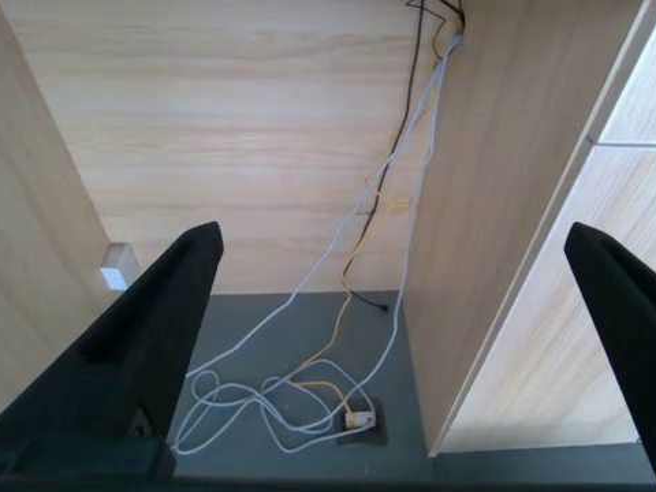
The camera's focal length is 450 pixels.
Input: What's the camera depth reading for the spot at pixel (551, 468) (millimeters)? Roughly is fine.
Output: 910
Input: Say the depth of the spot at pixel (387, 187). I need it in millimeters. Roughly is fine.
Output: 1048
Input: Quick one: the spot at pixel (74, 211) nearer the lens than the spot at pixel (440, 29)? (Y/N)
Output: N.
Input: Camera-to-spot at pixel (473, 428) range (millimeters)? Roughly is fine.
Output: 853
